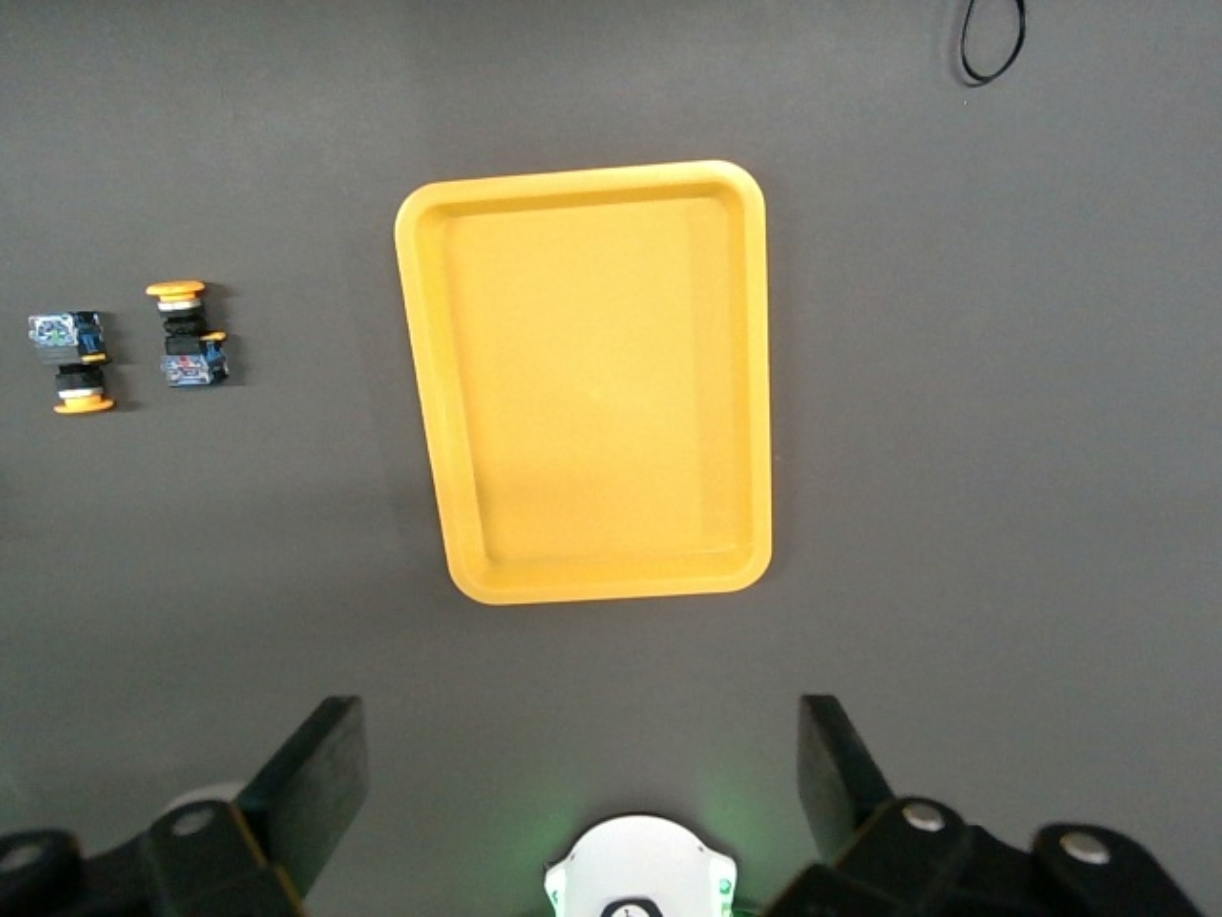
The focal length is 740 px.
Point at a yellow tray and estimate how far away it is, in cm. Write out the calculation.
Position in the image: (592, 383)
Edges: (576, 172), (607, 599)
Size in pixels = √((607 - 576)² + (599 - 172)²) = 428 px
Real size ≈ 33.6 cm
Distance = focal length · real size / size in pixels = 740 · 33.6 / 428 = 58.1 cm
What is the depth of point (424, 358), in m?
0.557
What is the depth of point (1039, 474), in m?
0.603
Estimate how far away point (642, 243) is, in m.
0.555
